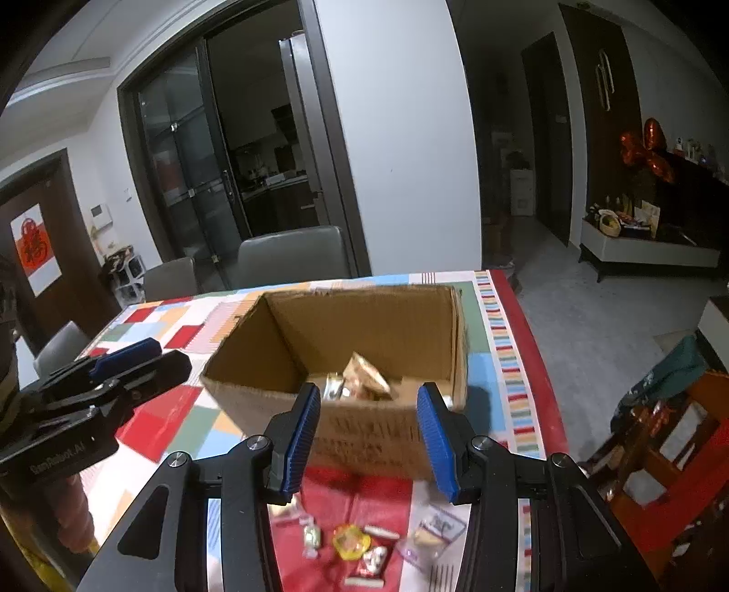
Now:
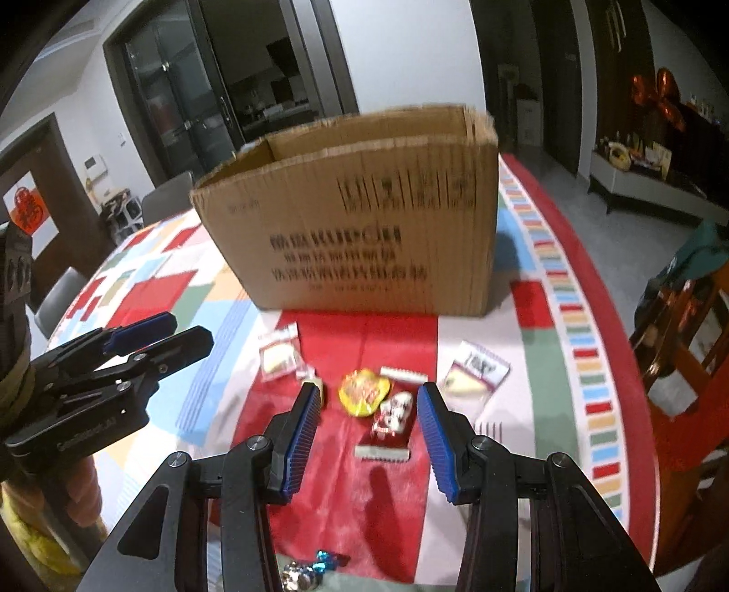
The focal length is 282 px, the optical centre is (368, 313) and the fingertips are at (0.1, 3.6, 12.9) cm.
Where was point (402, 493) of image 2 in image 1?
out of view
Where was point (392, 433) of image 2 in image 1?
[371, 574]
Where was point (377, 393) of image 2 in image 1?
[361, 547]
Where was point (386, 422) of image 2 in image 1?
[367, 565]
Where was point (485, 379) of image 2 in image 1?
[443, 536]
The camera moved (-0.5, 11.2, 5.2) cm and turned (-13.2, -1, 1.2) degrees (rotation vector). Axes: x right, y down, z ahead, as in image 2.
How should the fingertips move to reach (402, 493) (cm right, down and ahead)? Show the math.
Match in image 1: out of view, so can't triangulate
Depth ≈ 15.2 cm
Right of the camera ≈ 2.1 cm
Down from the camera ≈ 11.4 cm
From the fingertips = (right, down, depth) - fingertips = (2.1, 11.4, 15.2) - (0.1, 3.6, 12.9) = (2.0, 7.8, 2.3) cm
Would the fingertips close on that exact spot? no
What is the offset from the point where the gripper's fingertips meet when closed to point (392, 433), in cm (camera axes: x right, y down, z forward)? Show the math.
Match in image 1: (371, 574)
Lens distortion: too large to triangulate
Depth ≈ 16.6 cm
Right of the camera ≈ 1.5 cm
Down from the camera ≈ 7.6 cm
From the fingertips = (right, down, depth) - fingertips = (1.5, 7.6, 16.6) - (0.1, 3.6, 12.9) = (1.4, 4.0, 3.7) cm
Would the fingertips close on that exact spot? no
